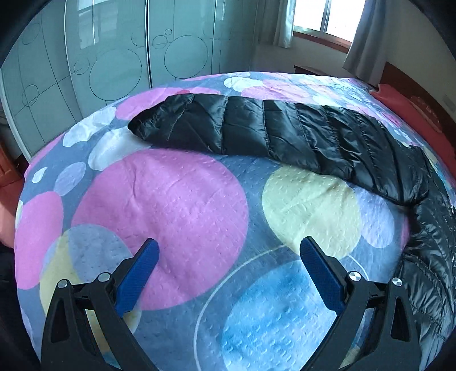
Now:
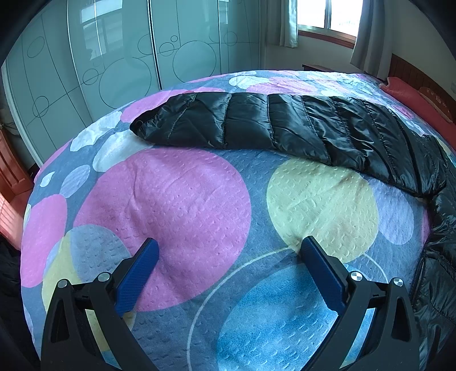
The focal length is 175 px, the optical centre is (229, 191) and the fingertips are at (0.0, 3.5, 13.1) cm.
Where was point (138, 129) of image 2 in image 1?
[136, 129]
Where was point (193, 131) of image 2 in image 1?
[193, 134]
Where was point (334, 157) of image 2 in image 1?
[324, 166]
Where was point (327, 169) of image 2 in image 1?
[316, 178]
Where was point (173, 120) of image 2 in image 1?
[171, 121]
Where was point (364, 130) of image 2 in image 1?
[353, 141]
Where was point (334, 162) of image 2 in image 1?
[323, 171]
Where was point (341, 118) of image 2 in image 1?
[332, 128]
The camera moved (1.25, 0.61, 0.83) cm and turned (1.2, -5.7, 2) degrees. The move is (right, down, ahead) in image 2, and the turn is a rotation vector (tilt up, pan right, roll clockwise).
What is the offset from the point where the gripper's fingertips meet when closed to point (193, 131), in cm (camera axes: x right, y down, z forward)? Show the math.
Same point in image 1: (193, 134)
Lens distortion: small
Corrected for the turn = (193, 134) rotated by (-1.2, 5.7, -2) degrees = (209, 140)
Disparity in x = 209 − 193 = 16 px
Pixels from centre = 209 − 229 = -20 px
Depth = (focal length × move right − pixels from centre × move ahead) ÷ disparity = (175 × 1.25 − (-20) × 0.83) ÷ 16 = (218.75 − (-16.6)) ÷ 16 = 235.35 ÷ 16 = 14.7 cm
Right of the camera ≈ -3.2 cm
Down from the camera ≈ -5.4 cm
From the fingertips = (right, down, depth) − fingertips = (-3.2, -5.4, 14.7) − (0.0, 3.5, 13.1) = (-3.2, -8.9, 1.6) cm
Would closing now pinch that exact spot? no
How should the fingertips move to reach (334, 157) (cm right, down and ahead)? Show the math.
Same point in image 1: (324, 166)
Lens distortion: too large to triangulate
Depth ≈ 14.0 cm
Right of the camera ≈ 9.8 cm
Down from the camera ≈ -3.2 cm
From the fingertips = (right, down, depth) − fingertips = (9.8, -3.2, 14.0) − (0.0, 3.5, 13.1) = (9.8, -6.7, 0.9) cm
Would closing now pinch that exact spot? no
